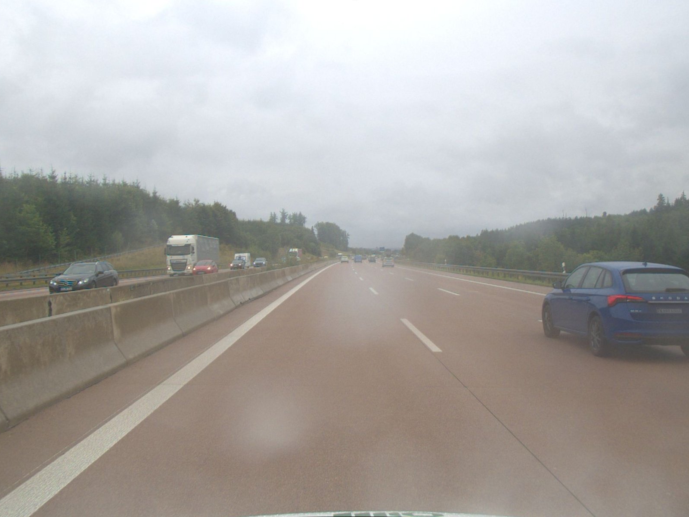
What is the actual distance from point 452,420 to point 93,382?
4272 mm

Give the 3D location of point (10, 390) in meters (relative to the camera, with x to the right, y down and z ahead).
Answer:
(-3.04, 1.15, 6.39)

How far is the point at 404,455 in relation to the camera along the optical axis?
543 centimetres

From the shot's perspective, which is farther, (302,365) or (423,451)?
(302,365)

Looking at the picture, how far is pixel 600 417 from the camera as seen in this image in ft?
22.1

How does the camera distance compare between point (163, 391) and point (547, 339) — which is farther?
point (547, 339)

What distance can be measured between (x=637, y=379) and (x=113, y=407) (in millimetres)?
6385

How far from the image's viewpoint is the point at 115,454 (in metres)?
5.36

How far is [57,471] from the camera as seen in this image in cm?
493

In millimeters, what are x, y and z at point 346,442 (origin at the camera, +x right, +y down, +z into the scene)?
(20, 1447, 5748)

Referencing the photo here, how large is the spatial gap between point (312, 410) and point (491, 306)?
15849 millimetres

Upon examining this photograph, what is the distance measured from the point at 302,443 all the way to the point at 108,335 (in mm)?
4536

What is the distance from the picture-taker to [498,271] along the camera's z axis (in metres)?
54.5

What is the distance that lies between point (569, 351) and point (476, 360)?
1790 millimetres

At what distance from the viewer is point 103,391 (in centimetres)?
777

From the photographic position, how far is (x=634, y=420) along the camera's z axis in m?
6.56

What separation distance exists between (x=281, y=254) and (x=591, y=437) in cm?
5248

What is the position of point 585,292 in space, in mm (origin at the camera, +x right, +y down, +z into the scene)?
(4211, 565, 12136)

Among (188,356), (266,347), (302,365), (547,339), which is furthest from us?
(547,339)

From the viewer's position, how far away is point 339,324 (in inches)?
613

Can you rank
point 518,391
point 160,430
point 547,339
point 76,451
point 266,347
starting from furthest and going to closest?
point 547,339, point 266,347, point 518,391, point 160,430, point 76,451

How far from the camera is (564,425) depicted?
6364 mm

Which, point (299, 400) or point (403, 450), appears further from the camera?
point (299, 400)
